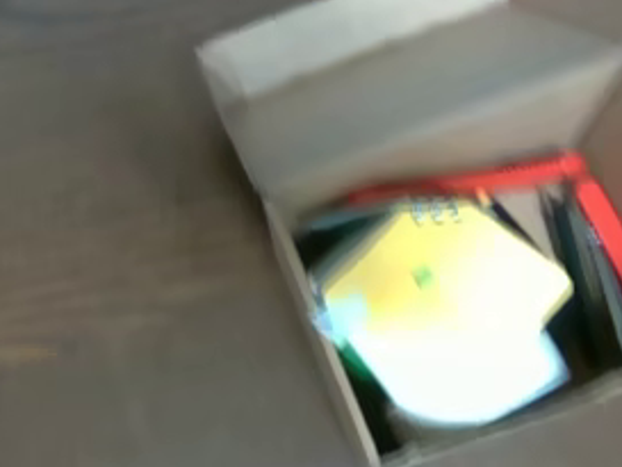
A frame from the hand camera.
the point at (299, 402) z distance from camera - 0.416 m.
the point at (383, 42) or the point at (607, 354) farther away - The point at (383, 42).
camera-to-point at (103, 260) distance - 0.445 m.
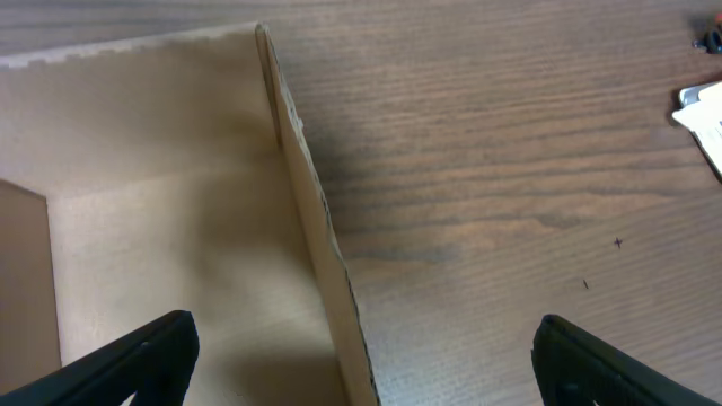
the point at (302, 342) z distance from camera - 0.193 m.
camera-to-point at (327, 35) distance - 0.249 m.
